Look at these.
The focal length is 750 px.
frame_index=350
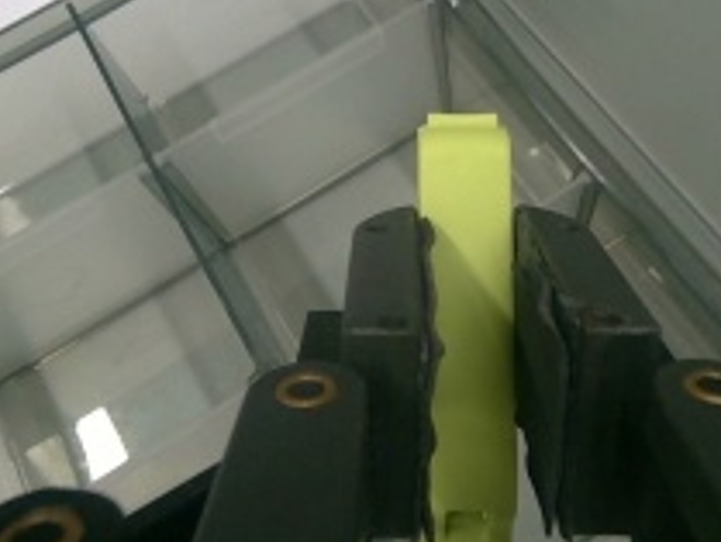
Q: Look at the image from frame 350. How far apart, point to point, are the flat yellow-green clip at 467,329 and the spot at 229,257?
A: 94 mm
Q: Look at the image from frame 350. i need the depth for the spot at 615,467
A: 75 mm
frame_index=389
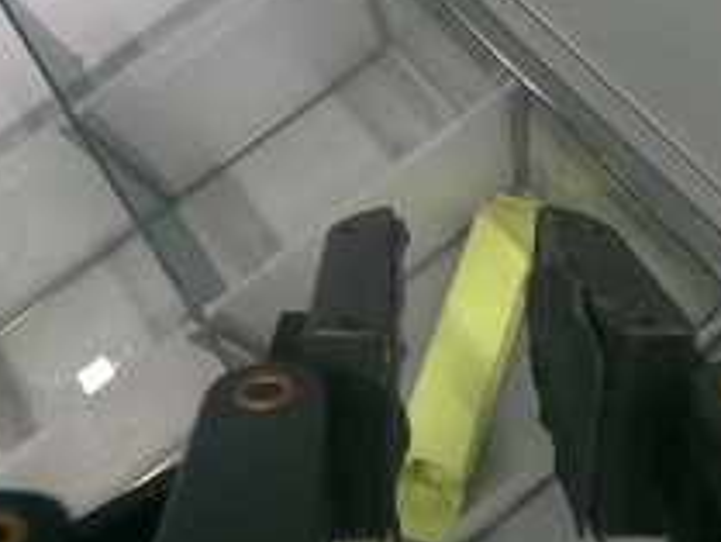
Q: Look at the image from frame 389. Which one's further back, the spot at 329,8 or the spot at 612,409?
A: The spot at 329,8
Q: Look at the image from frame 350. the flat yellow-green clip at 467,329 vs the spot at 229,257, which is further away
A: The spot at 229,257
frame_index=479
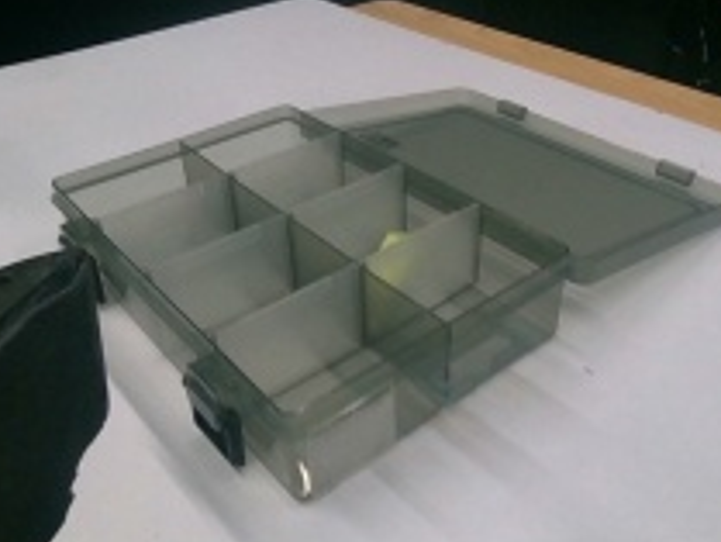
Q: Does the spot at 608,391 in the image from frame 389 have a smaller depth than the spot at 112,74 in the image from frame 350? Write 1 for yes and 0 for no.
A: 1
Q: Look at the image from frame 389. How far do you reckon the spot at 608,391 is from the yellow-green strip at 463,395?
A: 65 mm
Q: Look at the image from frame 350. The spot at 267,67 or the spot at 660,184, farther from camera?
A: The spot at 267,67
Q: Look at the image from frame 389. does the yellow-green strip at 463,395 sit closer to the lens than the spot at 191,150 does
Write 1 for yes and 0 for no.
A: 1
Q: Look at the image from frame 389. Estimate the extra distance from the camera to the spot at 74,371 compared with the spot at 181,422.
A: 25 mm
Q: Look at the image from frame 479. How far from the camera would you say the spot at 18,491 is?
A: 75 mm
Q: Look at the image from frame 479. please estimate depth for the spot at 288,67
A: 571 mm
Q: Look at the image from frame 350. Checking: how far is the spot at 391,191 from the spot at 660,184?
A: 60 mm
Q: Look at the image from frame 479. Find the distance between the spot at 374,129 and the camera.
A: 433 mm
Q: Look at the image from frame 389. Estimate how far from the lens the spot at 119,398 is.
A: 122 mm
